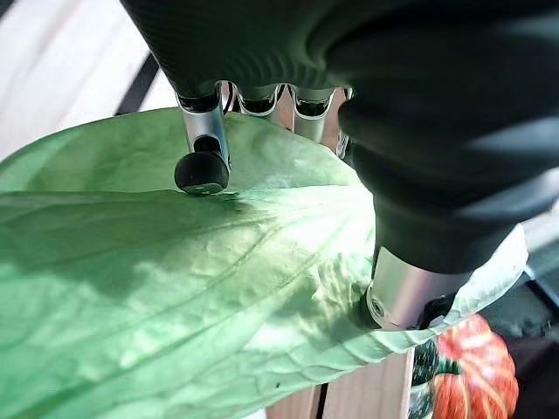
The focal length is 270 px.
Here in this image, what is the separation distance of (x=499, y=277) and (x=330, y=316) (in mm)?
105

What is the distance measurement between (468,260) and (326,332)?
2.30 inches

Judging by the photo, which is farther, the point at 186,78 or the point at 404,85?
the point at 186,78

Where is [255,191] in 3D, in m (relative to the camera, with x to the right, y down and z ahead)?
(-0.014, -0.016, 0.129)

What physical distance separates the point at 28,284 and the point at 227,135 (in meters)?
0.10

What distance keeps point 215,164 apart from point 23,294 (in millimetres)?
80

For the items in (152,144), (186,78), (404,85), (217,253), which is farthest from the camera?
(152,144)

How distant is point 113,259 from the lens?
0.333 feet

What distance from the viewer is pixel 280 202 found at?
0.12 m

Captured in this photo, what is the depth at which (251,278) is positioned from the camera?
0.346ft

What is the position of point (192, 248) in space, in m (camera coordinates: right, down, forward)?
(-0.036, 0.009, 0.107)

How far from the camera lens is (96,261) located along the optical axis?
0.329 feet

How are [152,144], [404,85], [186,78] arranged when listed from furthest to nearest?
[152,144] → [186,78] → [404,85]

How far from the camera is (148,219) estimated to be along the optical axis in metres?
0.11

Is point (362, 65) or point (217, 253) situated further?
point (217, 253)

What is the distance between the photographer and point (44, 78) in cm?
21.0

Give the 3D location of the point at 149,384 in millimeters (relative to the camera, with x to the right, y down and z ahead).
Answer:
(-45, 53, 92)

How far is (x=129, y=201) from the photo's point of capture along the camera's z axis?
0.373 ft

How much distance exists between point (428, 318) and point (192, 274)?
8.3 cm

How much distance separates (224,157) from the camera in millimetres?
126

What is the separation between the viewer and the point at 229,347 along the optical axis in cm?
9.7

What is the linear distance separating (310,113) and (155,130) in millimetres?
82
